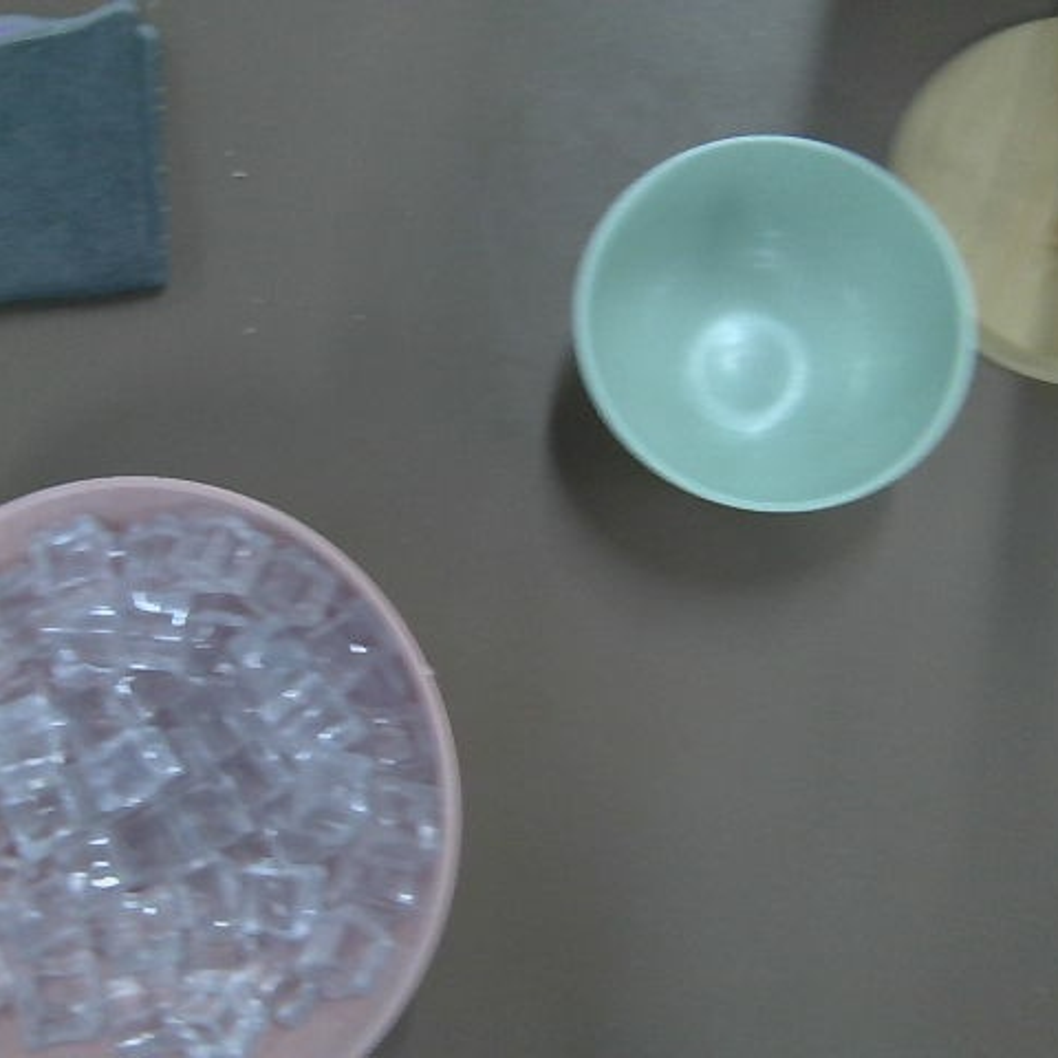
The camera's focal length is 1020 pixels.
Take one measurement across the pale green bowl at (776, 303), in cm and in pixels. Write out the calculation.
Physical size ≈ 13.6 cm
Edges: (574, 324), (973, 324)
Size in pixels = 973 - 574 = 399 px
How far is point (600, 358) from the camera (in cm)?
36.2
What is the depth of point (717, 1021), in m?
0.38
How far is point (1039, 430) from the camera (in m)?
0.40
